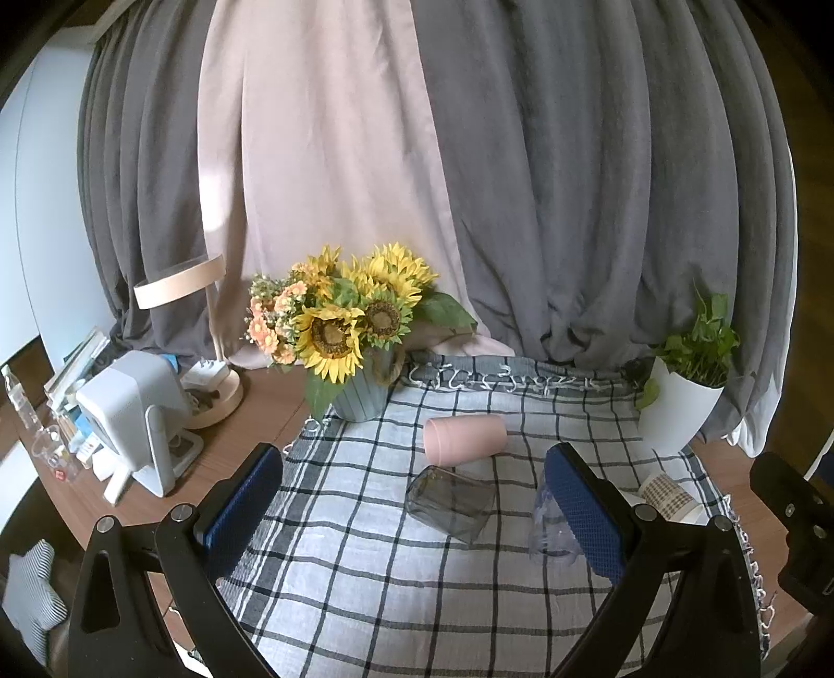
> The lamp near (x=179, y=283) to the wooden table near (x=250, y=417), how far in mm? Roughly is fine.
276mm
> depth from camera for the pink cup
Measure in mm. Roughly is fine.
422mm
> 40mm: is the pink cup wider than that? Answer yes or no.
yes
> Of the two, the lamp and the wooden table, which is closest to the camera?
the lamp
